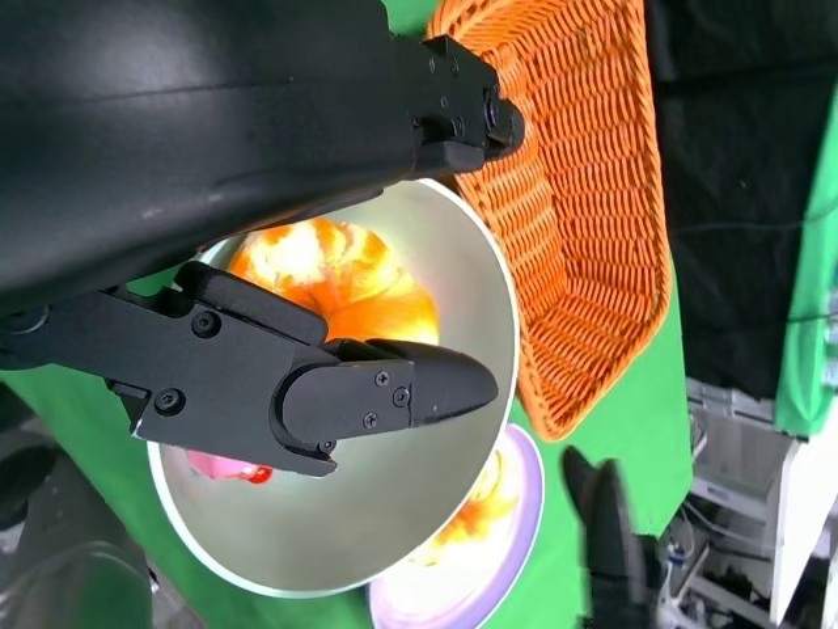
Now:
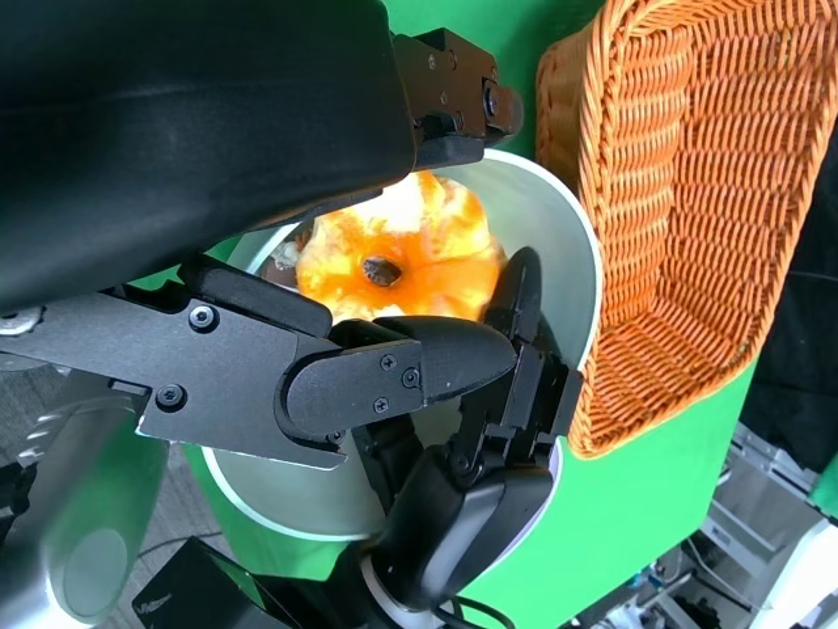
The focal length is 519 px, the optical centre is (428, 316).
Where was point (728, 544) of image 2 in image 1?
[727, 499]
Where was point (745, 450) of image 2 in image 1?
[705, 403]
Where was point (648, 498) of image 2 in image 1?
[634, 472]
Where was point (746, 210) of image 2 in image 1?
[613, 179]
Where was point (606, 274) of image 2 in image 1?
[517, 270]
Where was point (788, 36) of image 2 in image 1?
[590, 30]
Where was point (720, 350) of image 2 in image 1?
[639, 306]
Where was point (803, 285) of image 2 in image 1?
[694, 238]
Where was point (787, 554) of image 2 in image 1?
[778, 486]
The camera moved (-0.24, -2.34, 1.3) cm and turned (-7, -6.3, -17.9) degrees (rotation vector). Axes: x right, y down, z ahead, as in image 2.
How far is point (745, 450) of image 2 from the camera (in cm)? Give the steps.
In image 1: (705, 403)
Lens distortion: small
Corrected for the turn = (705, 403) rotated by (7, 6.3, 17.9) degrees = (741, 436)
Parallax in y = 436 - 450 = -14 px
Pixels from centre = 436 - 316 = 120 px
Depth = (focal length * move down - pixels from centre * move ahead) / parallax = (519 * (-2.34) - 120 * 1.3) / (-14) = (-1214.46 - 156) / (-14) = -1370.46 / (-14) = 97.9 cm
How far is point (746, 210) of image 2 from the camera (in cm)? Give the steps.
In image 1: (613, 179)
Lens distortion: small
Corrected for the turn = (613, 179) rotated by (7, 6.3, 17.9) degrees = (735, 180)
Parallax in y = 180 - 210 = -30 px
Pixels from centre = 180 - 316 = -136 px
Depth = (focal length * move down - pixels from centre * move ahead) / parallax = (519 * (-2.34) - (-136) * 1.3) / (-30) = (-1214.46 - (-176.8)) / (-30) = -1037.66 / (-30) = 34.6 cm
